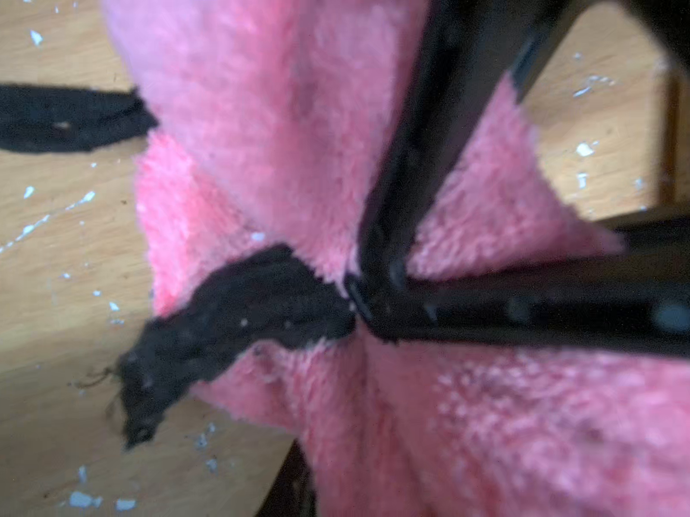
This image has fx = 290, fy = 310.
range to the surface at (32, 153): 0.122 m
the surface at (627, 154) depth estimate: 0.121 m
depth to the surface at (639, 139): 0.122 m
